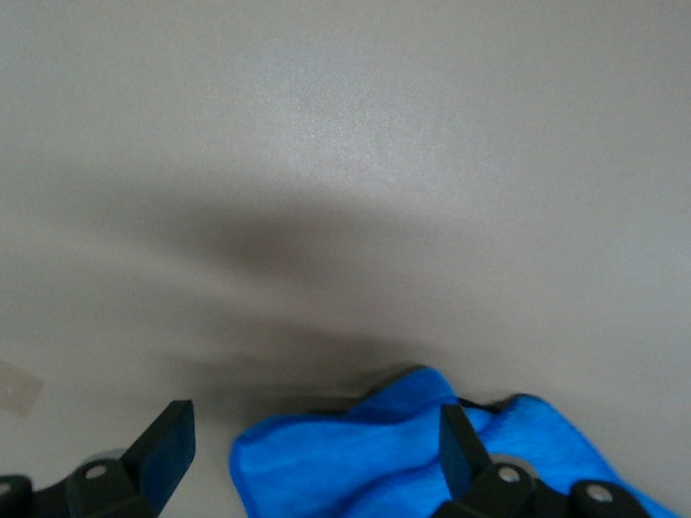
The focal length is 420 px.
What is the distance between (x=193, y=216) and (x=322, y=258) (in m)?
0.066

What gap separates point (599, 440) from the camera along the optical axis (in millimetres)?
238

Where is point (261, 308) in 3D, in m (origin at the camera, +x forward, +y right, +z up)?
(0.213, -0.044, -0.024)

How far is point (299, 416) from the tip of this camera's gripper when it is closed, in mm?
52

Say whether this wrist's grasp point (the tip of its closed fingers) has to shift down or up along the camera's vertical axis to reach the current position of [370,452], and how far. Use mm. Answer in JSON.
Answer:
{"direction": "down", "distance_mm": 42}

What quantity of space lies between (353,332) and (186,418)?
3.82 inches

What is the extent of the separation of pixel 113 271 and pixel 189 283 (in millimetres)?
37

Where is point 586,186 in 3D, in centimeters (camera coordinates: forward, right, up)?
(21.3, 12.3, 3.8)

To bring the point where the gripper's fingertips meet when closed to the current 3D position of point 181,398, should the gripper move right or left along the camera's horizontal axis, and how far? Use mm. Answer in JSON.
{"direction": "left", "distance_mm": 76}

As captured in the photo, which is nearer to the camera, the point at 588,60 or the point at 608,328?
the point at 588,60

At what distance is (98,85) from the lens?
19.1cm

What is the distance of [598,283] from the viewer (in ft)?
0.730

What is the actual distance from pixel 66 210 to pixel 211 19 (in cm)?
11.3

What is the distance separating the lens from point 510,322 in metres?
0.223

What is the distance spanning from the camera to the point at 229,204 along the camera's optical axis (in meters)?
0.204

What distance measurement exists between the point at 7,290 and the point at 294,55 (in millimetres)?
181

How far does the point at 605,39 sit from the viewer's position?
202 mm

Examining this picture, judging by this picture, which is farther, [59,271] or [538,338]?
[538,338]

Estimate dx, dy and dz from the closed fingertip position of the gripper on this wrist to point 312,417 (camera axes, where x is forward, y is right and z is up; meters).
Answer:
(0.046, -0.007, -0.019)

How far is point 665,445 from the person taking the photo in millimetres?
241

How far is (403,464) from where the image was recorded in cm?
22.4

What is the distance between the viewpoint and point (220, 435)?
223 millimetres

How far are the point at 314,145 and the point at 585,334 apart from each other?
0.579 feet

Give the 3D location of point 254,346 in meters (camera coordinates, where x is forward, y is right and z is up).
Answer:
(0.216, -0.049, -0.045)
